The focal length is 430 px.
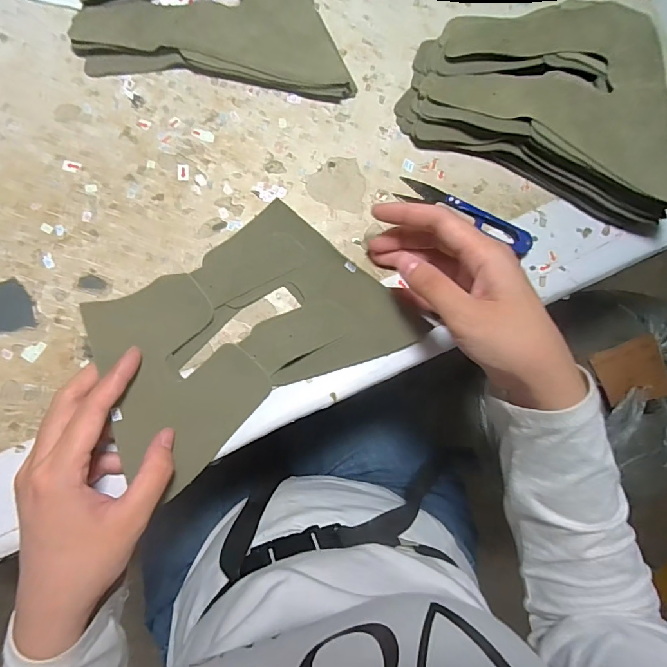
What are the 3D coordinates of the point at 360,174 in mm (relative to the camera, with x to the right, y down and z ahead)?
(19, -116, 320)

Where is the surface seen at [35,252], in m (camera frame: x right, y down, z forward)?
(-0.197, -0.054, 0.282)

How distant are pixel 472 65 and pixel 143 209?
250 millimetres

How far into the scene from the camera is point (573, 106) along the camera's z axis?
0.990 ft

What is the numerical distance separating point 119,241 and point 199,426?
0.137 m

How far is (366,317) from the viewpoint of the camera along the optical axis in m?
0.297

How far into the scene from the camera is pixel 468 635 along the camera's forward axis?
182mm

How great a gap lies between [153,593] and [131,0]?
531 mm

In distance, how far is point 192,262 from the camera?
0.972 feet

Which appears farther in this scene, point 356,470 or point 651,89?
point 356,470

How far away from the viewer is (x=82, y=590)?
0.701 feet

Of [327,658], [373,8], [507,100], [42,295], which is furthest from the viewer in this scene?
[373,8]

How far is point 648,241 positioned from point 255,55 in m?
0.325

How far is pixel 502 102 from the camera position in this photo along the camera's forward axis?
307 millimetres

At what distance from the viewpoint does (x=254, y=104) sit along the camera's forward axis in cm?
31.6

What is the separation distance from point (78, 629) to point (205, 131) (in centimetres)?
31.4

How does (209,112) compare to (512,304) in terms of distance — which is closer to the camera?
(512,304)

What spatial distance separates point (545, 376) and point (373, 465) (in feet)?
0.875

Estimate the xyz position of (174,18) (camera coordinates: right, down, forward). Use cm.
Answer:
(-11.1, -21.9, 30.5)

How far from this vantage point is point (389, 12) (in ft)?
1.112

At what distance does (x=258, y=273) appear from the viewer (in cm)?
29.6

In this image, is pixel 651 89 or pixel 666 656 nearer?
pixel 666 656

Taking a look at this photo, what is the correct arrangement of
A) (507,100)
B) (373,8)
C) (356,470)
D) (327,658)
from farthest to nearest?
(356,470)
(373,8)
(507,100)
(327,658)
